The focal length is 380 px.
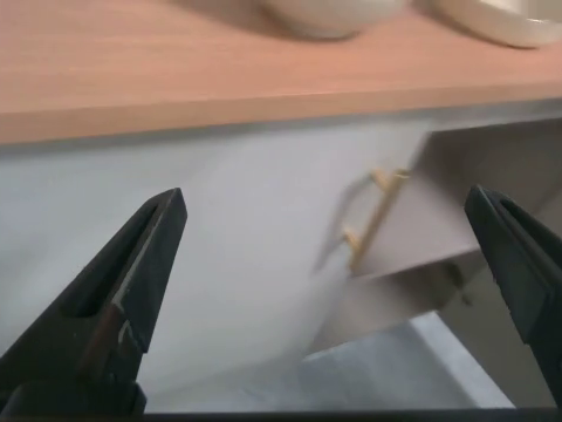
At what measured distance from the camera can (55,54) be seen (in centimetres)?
20.0

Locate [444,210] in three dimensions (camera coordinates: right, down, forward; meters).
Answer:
(0.319, -0.002, 0.722)

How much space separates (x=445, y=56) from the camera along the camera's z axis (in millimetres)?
297

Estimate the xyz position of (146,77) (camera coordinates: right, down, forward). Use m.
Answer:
(-0.069, -0.069, 0.200)

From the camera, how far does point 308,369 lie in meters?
0.866

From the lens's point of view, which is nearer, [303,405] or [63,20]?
[63,20]

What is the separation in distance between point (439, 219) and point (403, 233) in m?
0.097

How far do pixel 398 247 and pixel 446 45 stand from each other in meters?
0.387

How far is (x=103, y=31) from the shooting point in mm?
227

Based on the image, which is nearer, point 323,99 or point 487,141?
point 323,99

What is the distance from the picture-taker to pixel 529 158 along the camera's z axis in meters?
0.621

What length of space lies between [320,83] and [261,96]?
4.3 centimetres

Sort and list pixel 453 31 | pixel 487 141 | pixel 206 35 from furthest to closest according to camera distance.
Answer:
pixel 487 141 > pixel 453 31 > pixel 206 35

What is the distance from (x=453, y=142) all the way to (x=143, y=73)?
0.719 metres

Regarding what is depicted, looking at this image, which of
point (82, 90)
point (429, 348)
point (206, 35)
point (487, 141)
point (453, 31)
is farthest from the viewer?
point (429, 348)

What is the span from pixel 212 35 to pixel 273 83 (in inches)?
2.57

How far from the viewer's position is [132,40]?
22.6cm

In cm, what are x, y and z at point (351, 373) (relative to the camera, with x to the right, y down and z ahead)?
(16.8, 38.0, 87.6)

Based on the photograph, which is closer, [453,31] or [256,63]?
[256,63]

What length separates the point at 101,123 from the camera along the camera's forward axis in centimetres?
18.0

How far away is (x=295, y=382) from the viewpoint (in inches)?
33.15

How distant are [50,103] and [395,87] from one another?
19.3cm

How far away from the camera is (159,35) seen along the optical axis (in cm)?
23.6
